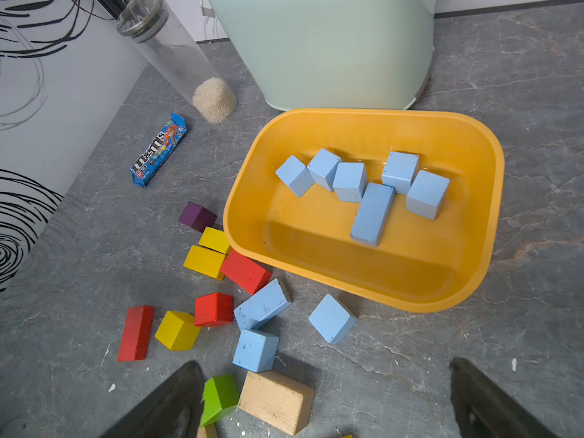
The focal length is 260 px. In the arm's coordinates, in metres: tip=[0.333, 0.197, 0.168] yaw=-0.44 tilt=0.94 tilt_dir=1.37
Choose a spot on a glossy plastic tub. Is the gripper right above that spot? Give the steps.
Glossy plastic tub: pixel (363, 126)
Spot straight below the gripper: (382, 361)
Gap right in the picture ≈ 0.006 m (measured in the arm's xy plane; from this camera angle, the point appears left of the landing spot)
Gap up in the picture ≈ 0.207 m
Picture right, in the arm's axes = (cos(yaw), sin(yaw)) = (cos(-0.44), sin(-0.44)) = (0.905, -0.426)
Picture up, in the arm's axes = (-sin(yaw), cos(yaw)) = (0.426, 0.905)
Move = gap right × picture right + gap up × picture up = 0.006 × (0.905, -0.426) + 0.207 × (0.426, 0.905) = (0.094, 0.185) m
New position = tip + move = (0.333, 0.197) + (0.094, 0.185) = (0.427, 0.382) m
Length of the move = √(0.094² + 0.185²) = 0.208 m
Lined up (within 0.02 m)? 0.208 ≥ 0.02, so no
